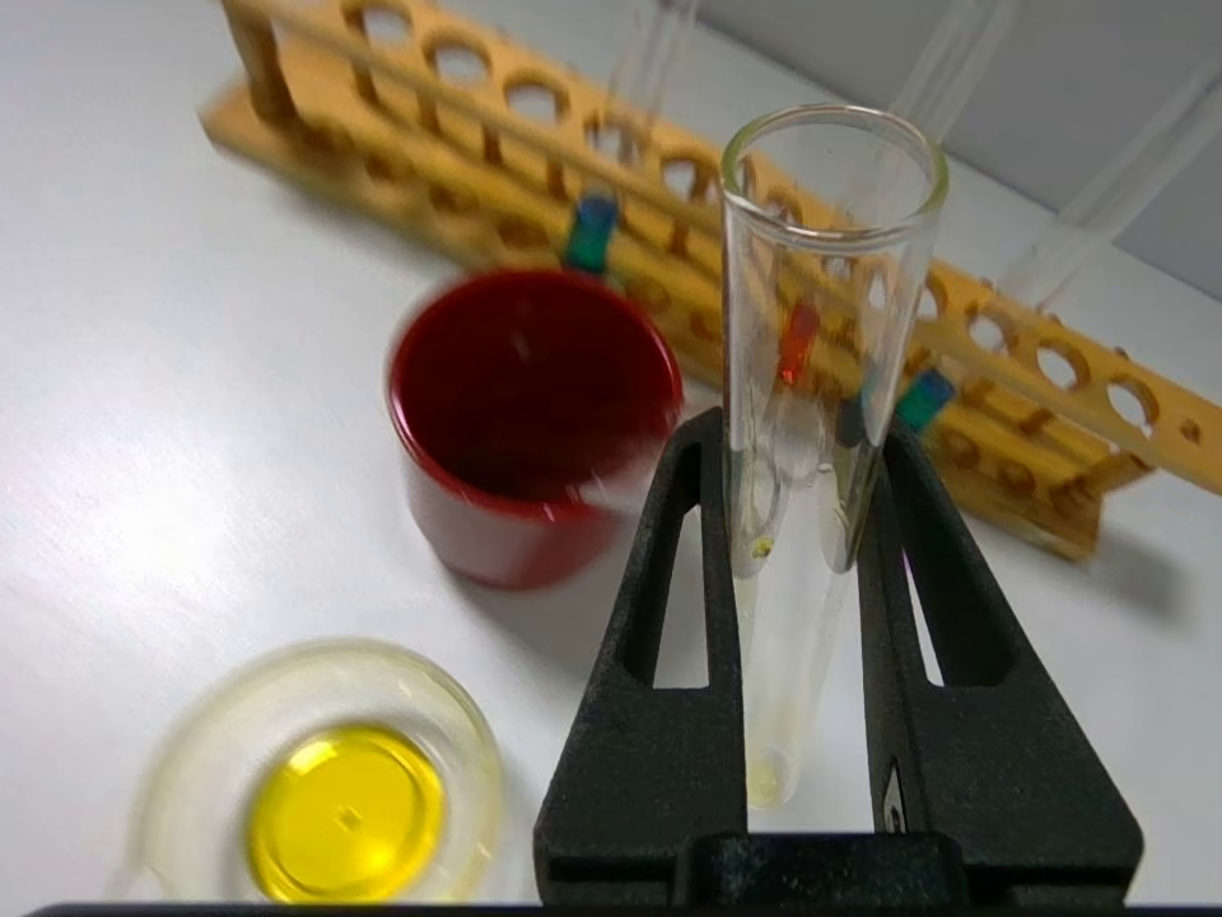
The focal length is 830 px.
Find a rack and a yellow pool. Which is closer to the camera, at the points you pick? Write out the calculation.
Rack: pixel (1108, 381), depth: about 30.1 cm
Yellow pool: pixel (323, 778), depth: about 25.2 cm
Compare the depths: 25.2 < 30.1
Closer to the camera: yellow pool
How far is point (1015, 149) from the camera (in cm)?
45.6
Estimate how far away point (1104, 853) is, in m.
0.077
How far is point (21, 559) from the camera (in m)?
0.254
